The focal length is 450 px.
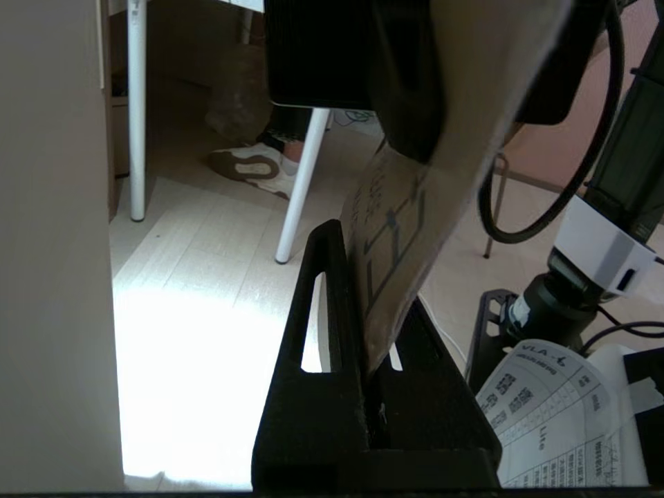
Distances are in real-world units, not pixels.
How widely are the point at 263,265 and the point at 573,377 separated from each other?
1.11 meters

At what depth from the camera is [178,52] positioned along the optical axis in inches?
79.76

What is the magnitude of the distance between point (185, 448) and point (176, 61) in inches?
69.96

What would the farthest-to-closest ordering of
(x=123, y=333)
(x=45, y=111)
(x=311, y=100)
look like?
(x=123, y=333) → (x=45, y=111) → (x=311, y=100)

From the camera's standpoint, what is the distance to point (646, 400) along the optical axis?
0.27 metres

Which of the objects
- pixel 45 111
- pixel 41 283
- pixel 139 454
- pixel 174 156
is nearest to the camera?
pixel 45 111

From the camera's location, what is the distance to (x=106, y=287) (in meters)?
0.46

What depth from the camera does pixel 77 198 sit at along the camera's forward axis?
0.36m

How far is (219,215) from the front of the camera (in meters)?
1.46

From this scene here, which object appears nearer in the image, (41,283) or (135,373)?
(41,283)

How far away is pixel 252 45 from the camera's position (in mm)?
1738

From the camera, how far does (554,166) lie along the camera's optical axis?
7.687 feet

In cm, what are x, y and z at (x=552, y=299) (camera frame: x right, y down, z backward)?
(28.7, 6.7, -59.9)

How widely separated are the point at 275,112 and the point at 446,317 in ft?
2.89

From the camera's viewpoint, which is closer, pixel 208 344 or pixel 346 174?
pixel 208 344

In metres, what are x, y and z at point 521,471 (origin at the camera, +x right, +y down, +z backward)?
(0.141, 0.166, -0.338)

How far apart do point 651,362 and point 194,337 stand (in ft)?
3.23

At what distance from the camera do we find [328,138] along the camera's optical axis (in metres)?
2.09

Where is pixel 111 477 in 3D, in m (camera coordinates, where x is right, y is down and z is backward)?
(-0.363, 0.376, -0.703)

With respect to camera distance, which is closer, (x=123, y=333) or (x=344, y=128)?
(x=123, y=333)

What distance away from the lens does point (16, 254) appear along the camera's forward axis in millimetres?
319

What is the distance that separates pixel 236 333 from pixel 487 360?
71.5 centimetres

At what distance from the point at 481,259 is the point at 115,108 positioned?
135.1 cm
